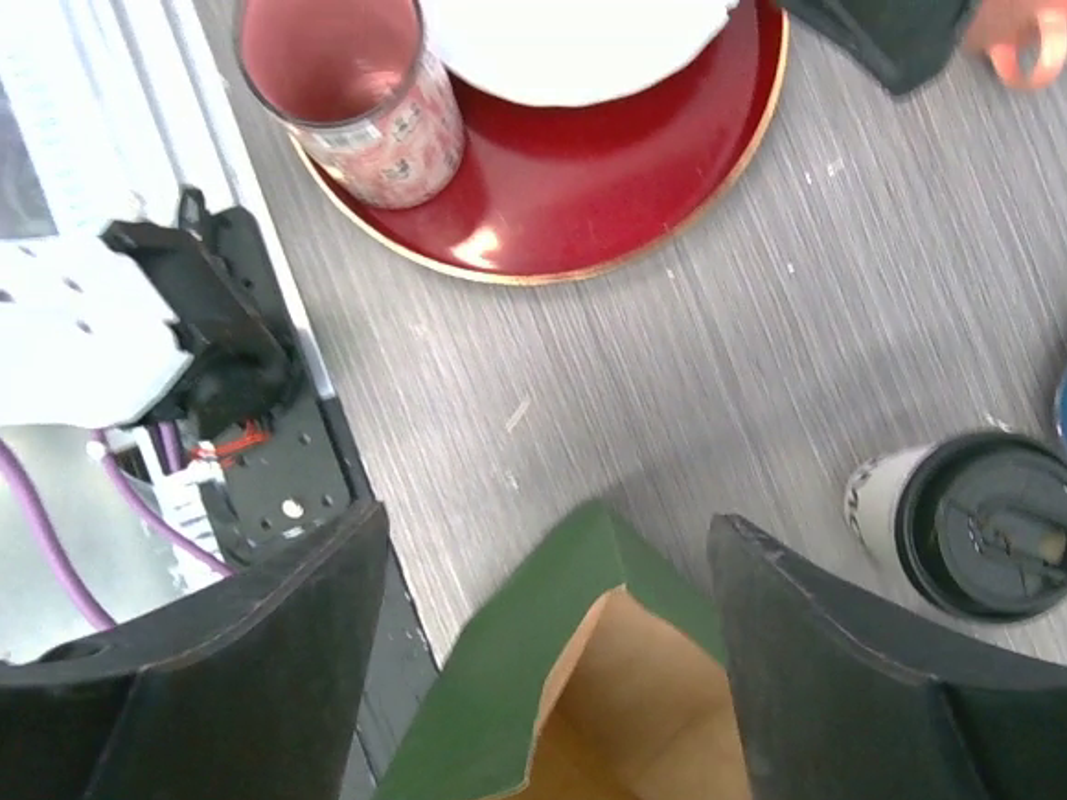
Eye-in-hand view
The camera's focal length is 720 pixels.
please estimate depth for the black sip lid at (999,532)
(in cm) Approximately 31.5 cm.
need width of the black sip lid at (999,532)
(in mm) About 82 mm.
